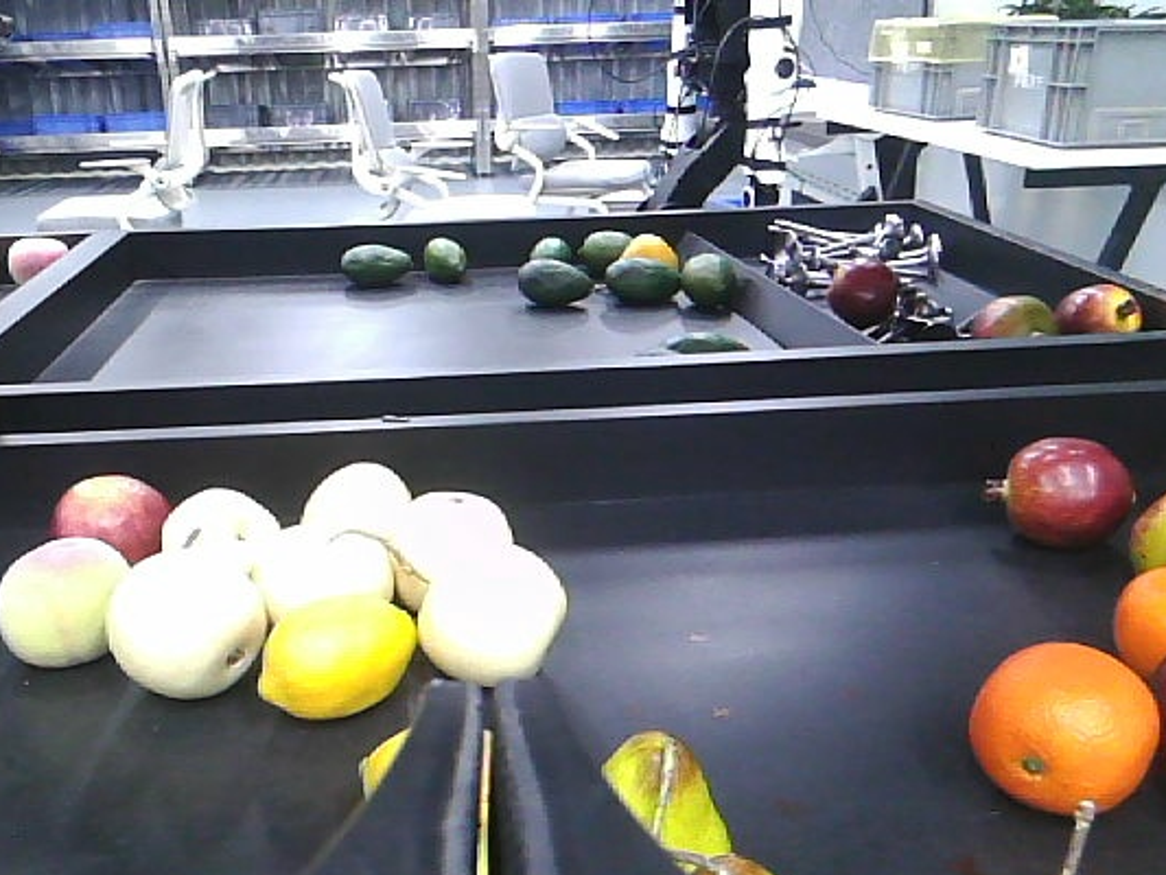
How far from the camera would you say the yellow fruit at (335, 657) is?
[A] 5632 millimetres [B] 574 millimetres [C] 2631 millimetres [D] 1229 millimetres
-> [B]
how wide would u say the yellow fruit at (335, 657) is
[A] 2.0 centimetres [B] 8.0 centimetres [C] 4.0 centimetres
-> [B]
